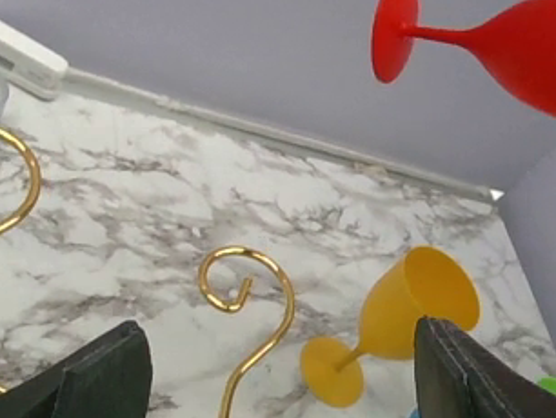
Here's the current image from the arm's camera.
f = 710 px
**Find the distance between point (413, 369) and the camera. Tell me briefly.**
Maybe 29.5 inches.

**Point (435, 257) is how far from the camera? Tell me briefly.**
Around 23.8 inches.

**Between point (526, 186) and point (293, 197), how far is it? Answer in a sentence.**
My estimate is 17.2 inches.

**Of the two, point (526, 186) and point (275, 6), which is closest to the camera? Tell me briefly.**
Looks like point (275, 6).

